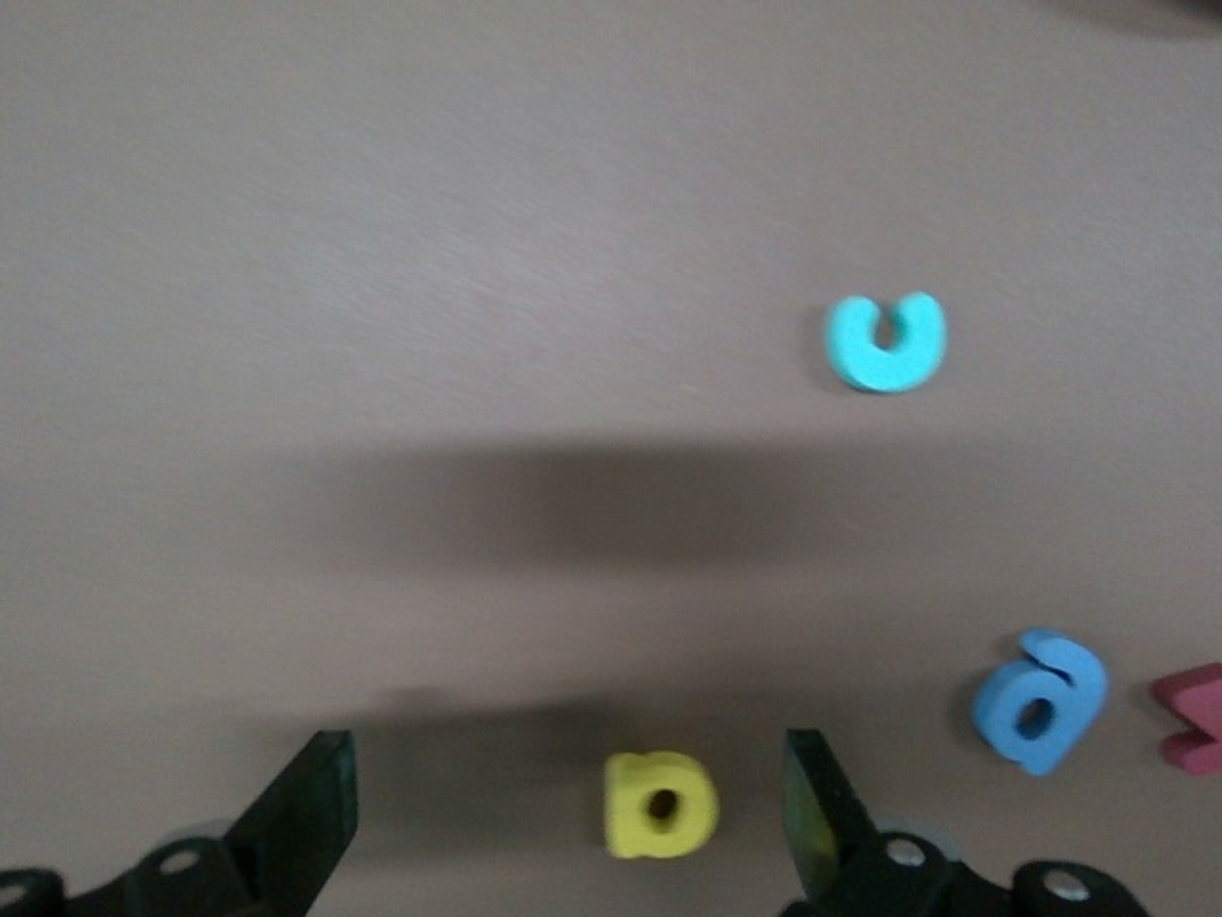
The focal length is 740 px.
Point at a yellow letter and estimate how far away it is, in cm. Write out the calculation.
Position in the image: (659, 793)
Edges: (606, 804), (716, 804)
Size in pixels = 716 - 606 = 110 px
Actual size ≈ 2.7 cm
Distance = focal length * actual size / size in pixels = 740 * 2.7 / 110 = 18.2 cm
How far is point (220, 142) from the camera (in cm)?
16.2
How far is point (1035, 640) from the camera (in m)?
0.18
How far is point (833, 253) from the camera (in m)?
0.17
